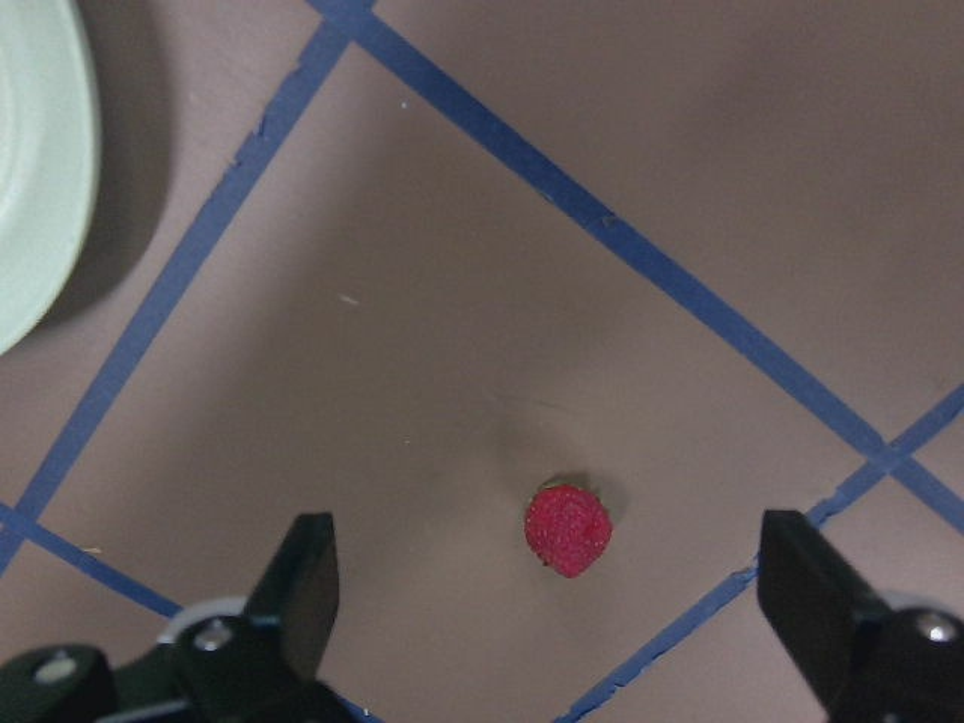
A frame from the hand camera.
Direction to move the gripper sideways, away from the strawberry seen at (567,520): left.
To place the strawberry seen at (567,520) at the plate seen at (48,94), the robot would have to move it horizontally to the left in the image.
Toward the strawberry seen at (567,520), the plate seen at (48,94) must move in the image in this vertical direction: down.
